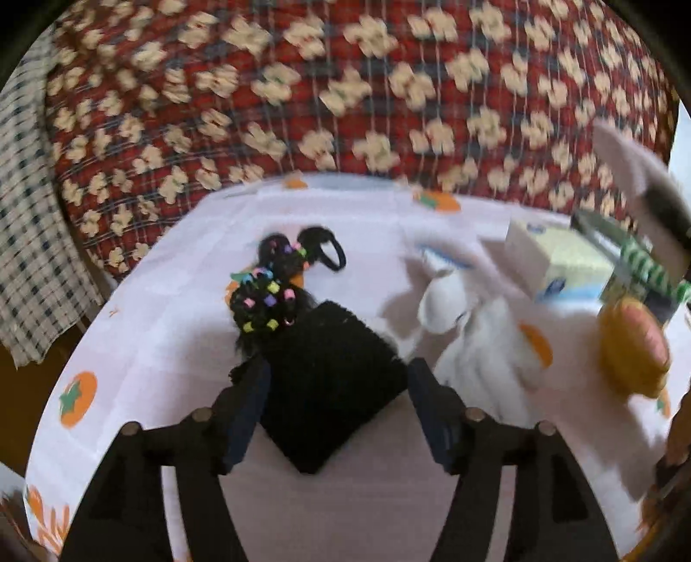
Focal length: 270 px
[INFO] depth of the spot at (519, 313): 211 mm.
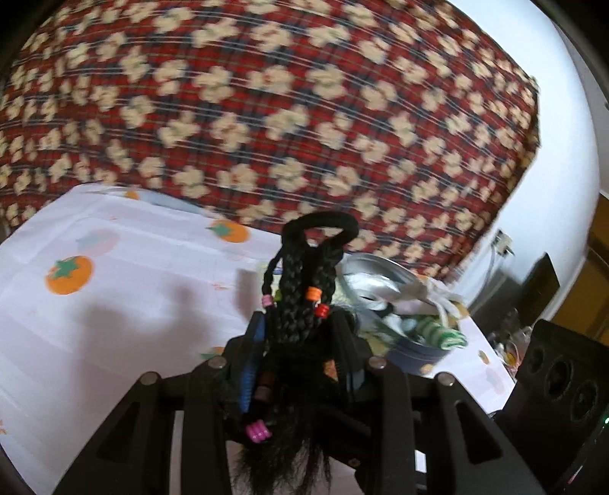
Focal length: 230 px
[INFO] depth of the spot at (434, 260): 680 mm.
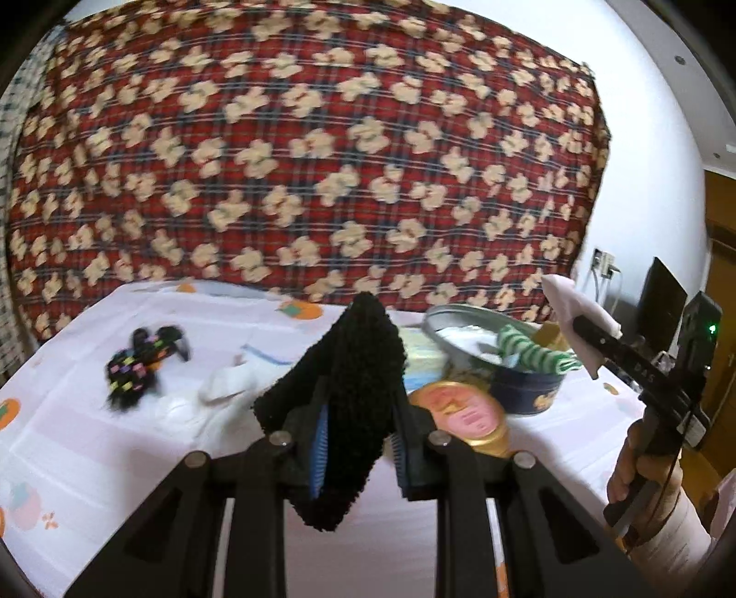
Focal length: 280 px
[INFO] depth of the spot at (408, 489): 63 mm.
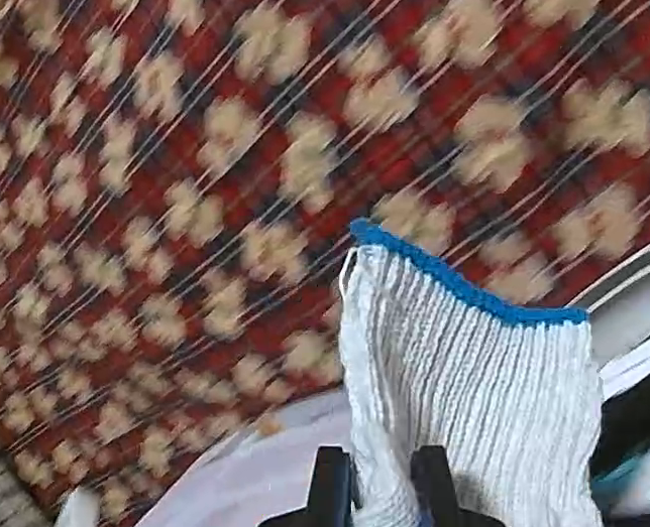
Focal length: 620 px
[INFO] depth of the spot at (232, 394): 774 mm.
